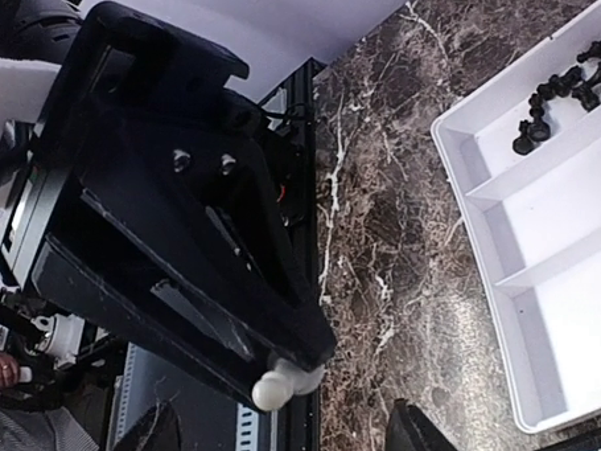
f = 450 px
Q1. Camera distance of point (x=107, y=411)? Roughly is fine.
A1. 0.76 metres.

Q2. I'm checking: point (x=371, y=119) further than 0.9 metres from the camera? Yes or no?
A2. No.

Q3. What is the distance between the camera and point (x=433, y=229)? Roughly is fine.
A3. 0.39 metres.

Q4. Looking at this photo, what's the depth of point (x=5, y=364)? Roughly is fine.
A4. 0.93 metres.

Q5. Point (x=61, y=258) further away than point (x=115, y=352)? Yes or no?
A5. No.

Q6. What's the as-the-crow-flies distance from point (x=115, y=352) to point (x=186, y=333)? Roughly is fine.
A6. 0.85 metres.

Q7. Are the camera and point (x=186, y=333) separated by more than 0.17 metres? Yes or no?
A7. No.

